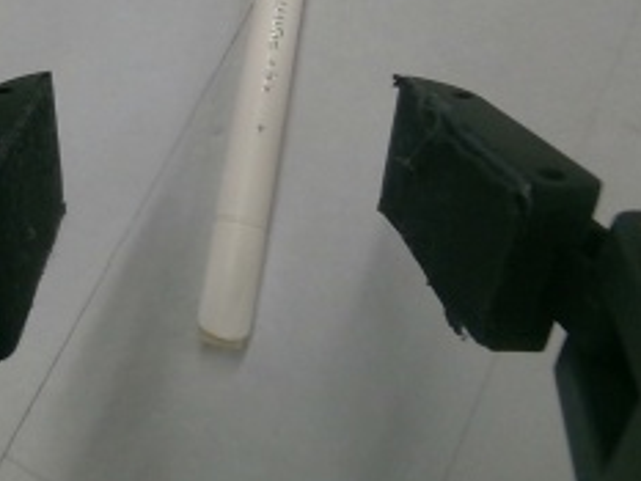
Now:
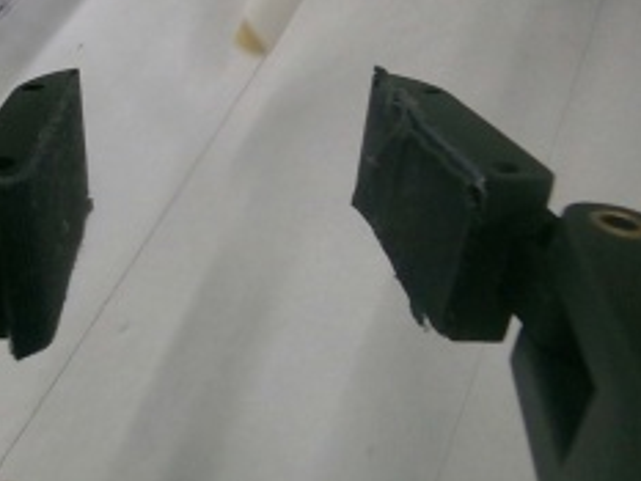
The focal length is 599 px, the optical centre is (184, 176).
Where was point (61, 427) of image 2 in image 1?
[164, 226]
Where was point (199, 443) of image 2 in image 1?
[303, 234]
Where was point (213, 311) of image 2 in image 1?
[307, 109]
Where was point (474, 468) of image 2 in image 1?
hidden
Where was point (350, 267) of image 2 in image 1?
[448, 59]
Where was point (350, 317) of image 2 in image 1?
hidden
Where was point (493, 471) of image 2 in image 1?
hidden
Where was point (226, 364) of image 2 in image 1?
[325, 159]
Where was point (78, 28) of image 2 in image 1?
out of view
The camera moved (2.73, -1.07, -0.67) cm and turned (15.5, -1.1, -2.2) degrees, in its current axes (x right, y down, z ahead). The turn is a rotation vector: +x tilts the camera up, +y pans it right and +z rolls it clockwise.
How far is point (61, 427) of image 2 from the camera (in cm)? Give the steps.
In image 1: (164, 226)
Lens distortion: small
Corrected for the turn = (164, 226) rotated by (-15.5, 1.1, 2.2) degrees = (169, 396)
Disparity in x = 169 - 61 = 108 px
Pixels from centre = 169 - 184 = -15 px
Depth = (focal length · move right - pixels from centre · move ahead) / disparity = (599 · 2.73 - (-15) · (-0.67)) / 108 = (1635.27 - 10.05) / 108 = 1625.22 / 108 = 15.0 cm
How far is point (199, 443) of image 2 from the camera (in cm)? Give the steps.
In image 1: (303, 234)
Lens distortion: small
Corrected for the turn = (303, 234) rotated by (-15.5, 1.1, 2.2) degrees = (318, 412)
Disparity in x = 318 - 199 = 119 px
Pixels from centre = 318 - 184 = 134 px
Depth = (focal length · move right - pixels from centre · move ahead) / disparity = (599 · 2.73 - 134 · (-0.67)) / 119 = (1635.27 - (-89.78)) / 119 = 1725.05 / 119 = 14.5 cm
